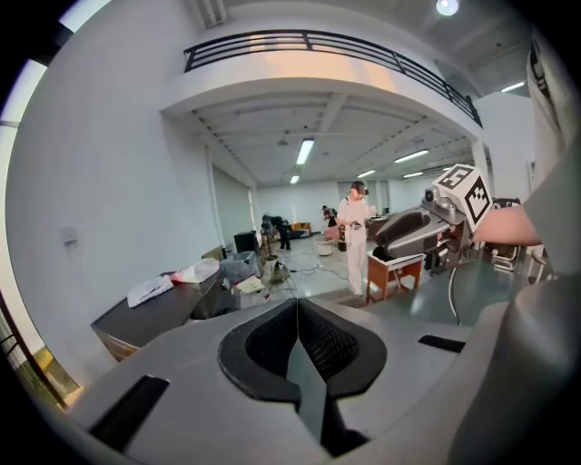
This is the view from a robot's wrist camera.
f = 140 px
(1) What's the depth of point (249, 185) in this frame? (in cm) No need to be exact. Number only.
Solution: 486
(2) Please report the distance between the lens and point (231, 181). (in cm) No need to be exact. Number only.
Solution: 341
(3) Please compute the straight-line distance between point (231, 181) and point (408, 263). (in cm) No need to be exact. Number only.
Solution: 409
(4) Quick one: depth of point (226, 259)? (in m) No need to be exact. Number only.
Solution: 2.06
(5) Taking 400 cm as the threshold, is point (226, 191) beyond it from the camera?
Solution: No
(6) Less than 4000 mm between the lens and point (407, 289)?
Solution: Yes
